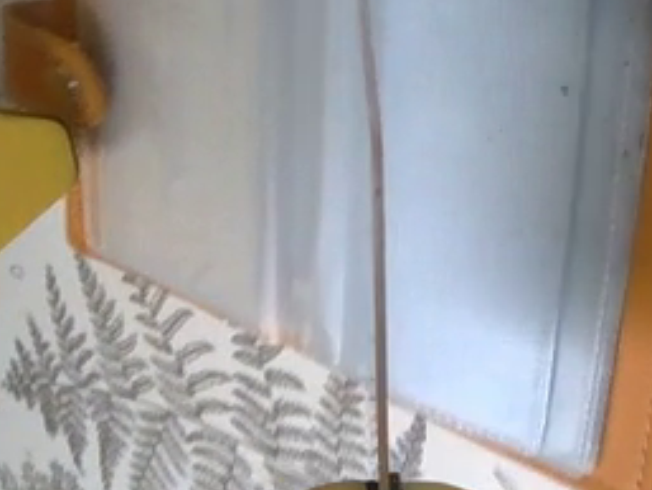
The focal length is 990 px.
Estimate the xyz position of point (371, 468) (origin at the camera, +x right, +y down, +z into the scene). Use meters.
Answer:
(0.010, 0.047, 0.214)

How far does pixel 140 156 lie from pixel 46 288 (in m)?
0.074

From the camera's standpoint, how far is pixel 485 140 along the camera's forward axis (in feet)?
0.525

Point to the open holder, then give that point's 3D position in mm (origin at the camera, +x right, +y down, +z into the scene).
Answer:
(417, 158), at (16, -15, 171)

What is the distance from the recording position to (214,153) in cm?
20.5

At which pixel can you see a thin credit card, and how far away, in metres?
[379, 311], 0.179 metres

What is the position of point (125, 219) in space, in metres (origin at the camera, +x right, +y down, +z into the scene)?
(-0.046, -0.006, 0.232)

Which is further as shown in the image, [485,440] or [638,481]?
[485,440]

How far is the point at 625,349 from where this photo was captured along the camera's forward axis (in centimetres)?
15.5

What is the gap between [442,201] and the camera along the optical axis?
0.170 m

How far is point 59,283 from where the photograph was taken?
274 mm

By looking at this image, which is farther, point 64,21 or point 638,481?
point 64,21

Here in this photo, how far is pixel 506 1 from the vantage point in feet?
0.492

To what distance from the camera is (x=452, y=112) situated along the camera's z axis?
16.3cm

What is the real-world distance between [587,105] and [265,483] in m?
0.131

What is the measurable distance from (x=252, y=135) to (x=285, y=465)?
80mm

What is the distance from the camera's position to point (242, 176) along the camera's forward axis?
20.2 cm

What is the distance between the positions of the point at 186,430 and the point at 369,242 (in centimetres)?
9.4
